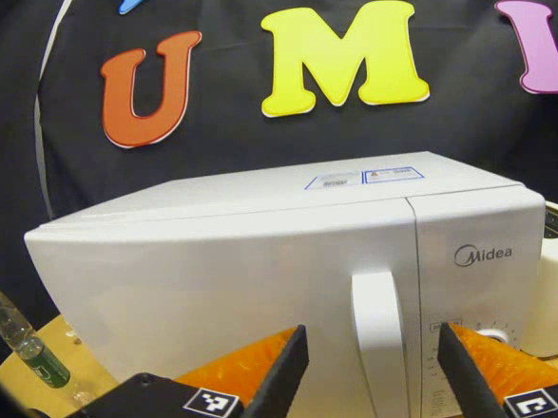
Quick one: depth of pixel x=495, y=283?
121 millimeters.
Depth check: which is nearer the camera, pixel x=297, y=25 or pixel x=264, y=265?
Pixel x=264, y=265.
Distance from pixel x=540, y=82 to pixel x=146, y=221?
717 millimeters.
